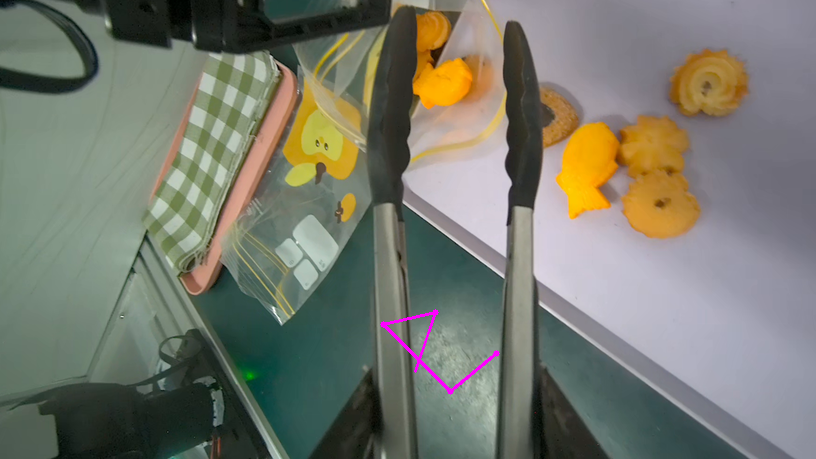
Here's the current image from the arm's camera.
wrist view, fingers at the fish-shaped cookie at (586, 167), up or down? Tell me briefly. Up.
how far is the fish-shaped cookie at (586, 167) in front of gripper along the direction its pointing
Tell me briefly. 142 mm in the pointing direction.
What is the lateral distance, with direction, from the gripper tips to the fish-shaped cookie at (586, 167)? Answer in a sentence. That's 89 mm to the right.
